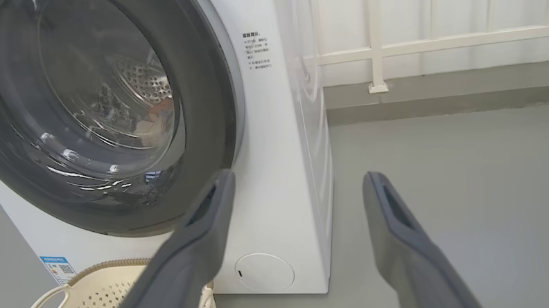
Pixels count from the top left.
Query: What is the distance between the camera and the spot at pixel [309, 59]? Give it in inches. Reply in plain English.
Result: Looks like 23 inches.
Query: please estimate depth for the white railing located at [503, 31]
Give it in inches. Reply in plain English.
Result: Estimated at 39 inches.
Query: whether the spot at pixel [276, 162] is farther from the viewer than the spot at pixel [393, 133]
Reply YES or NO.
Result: NO
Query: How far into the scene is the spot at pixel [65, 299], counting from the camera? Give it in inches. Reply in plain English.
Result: Looks like 23 inches.
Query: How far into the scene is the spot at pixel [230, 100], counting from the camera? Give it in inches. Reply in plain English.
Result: It's 16 inches away.
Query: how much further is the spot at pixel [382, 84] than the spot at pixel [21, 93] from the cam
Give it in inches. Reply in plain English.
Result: Close to 22 inches.
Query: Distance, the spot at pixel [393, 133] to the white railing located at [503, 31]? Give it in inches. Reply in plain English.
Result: I'd say 19 inches.
